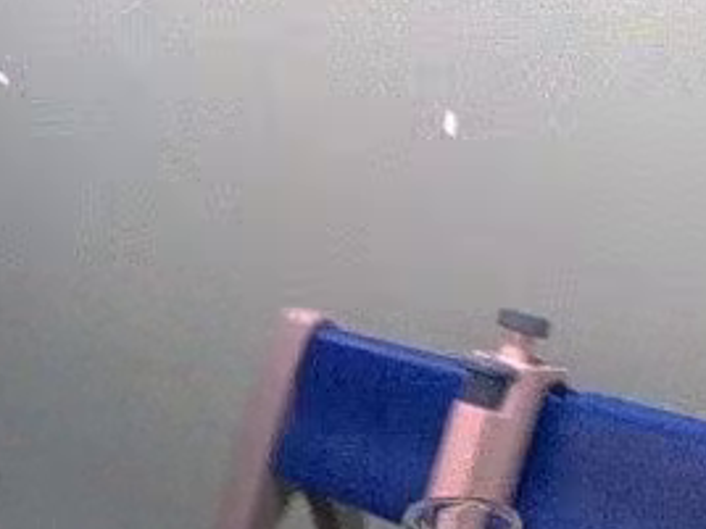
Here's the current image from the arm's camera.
the surface at (562, 351)–the surface at (335, 243) distance	0.154 m.
the surface at (359, 396)–the surface at (654, 367) distance	0.134 m.
the surface at (214, 401)–the surface at (435, 275) distance	0.200 m.
the surface at (435, 275) depth value	0.533 m.
